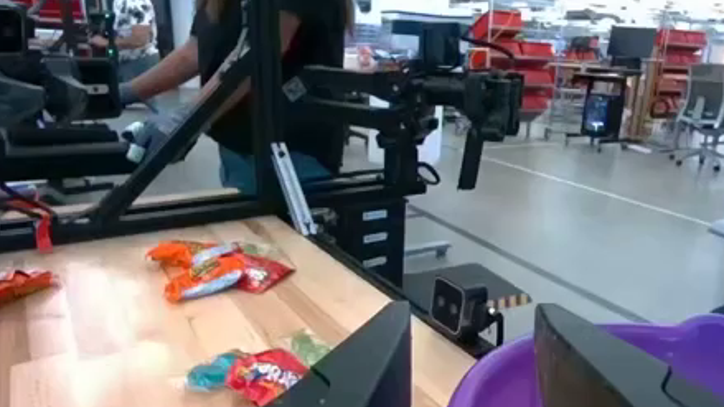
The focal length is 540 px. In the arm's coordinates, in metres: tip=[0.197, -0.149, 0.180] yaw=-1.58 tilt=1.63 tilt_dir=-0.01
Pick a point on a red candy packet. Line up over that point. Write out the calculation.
Red candy packet: pixel (269, 369)
Spot straight below the gripper: below the picture
Offset right in the picture ≈ -0.115 m
Offset up in the picture ≈ 0.249 m
Picture right, in the arm's axes = (cos(yaw), sin(yaw)) = (cos(-1.58), sin(-1.58)) = (-0.009, -1.000)
Picture up, in the arm's axes = (-sin(yaw), cos(yaw)) = (1.000, -0.009)
Move = offset right * picture right + offset up * picture up = -0.115 * (-0.009, -1.000) + 0.249 * (1.000, -0.009) = (0.250, 0.113) m
Target = tip + move = (0.197, -0.149) + (0.250, 0.113) = (0.447, -0.036) m
Length of the move = sqrt(0.250^2 + 0.113^2) = 0.274 m
Lined up before moving (within 0.02 m)? 0.274 >= 0.02, so no
